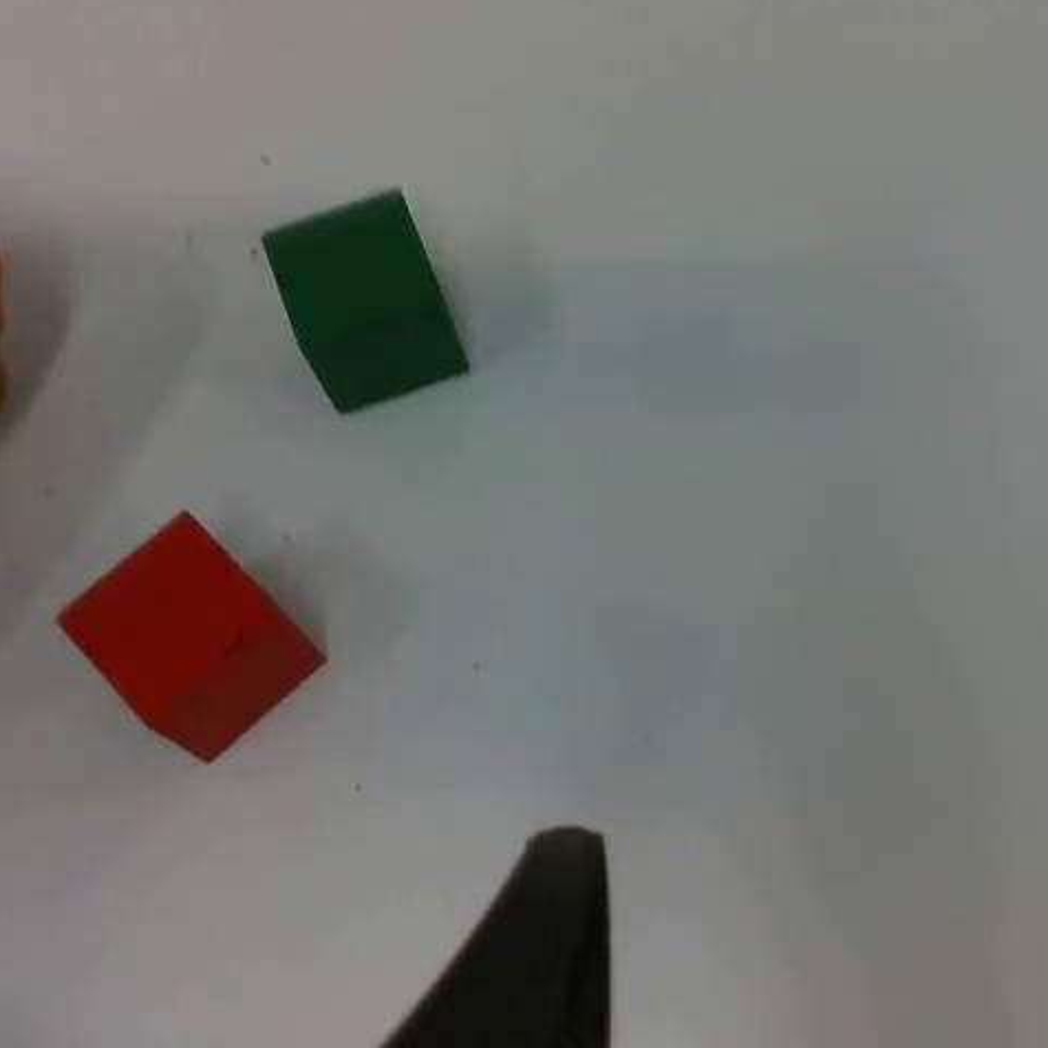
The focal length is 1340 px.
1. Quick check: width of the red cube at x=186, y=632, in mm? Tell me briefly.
The real-world width of the red cube at x=186, y=632 is close to 65 millimetres.
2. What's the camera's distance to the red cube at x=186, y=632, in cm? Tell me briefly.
The red cube at x=186, y=632 lies at roughly 40 centimetres from the camera.
